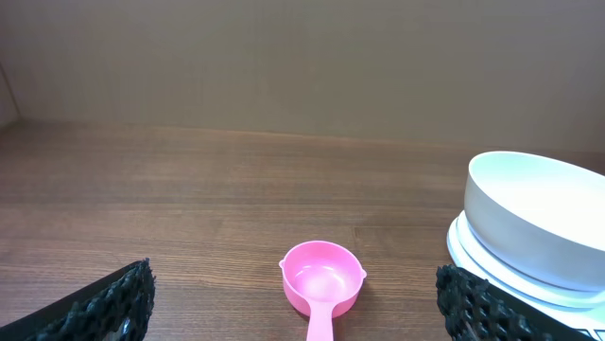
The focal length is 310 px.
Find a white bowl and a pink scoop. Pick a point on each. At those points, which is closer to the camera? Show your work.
White bowl: at (534, 197), depth ≈ 35.7 cm
Pink scoop: at (324, 274), depth ≈ 30.7 cm
Comparison: 30.7 < 35.7
Closer to the camera: pink scoop
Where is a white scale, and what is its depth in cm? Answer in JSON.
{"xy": [574, 307], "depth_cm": 26.6}
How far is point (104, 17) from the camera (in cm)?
50.9
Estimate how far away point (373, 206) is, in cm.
42.2
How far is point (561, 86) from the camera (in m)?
0.579
